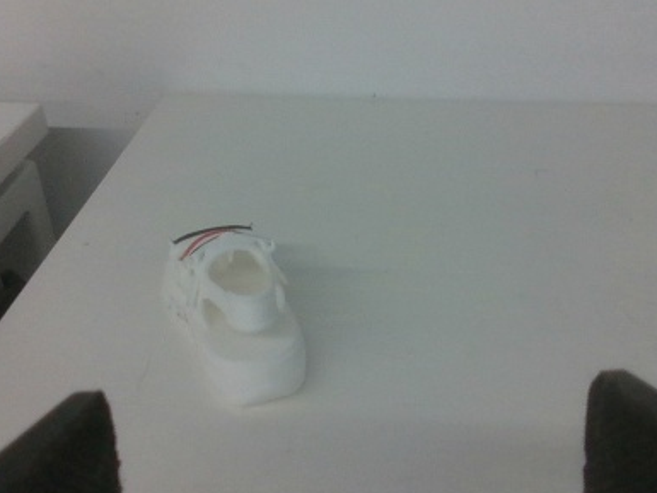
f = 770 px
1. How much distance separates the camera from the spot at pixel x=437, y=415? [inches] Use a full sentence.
The range from the camera to the spot at pixel x=437, y=415 is 12.7 inches.
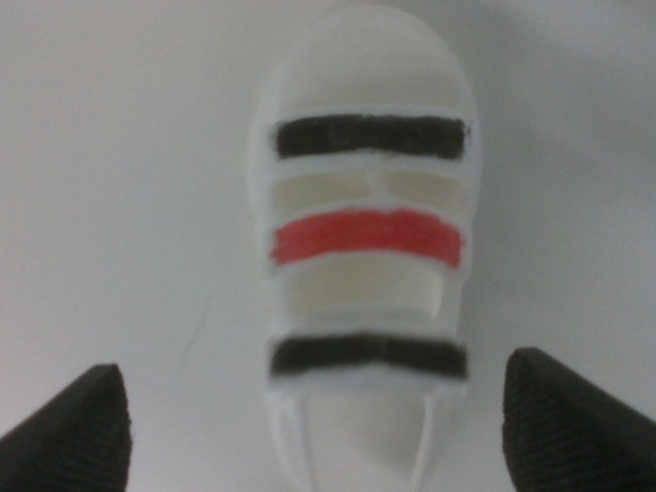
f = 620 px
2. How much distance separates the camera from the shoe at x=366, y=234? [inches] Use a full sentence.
The range from the camera to the shoe at x=366, y=234 is 4.5 inches.
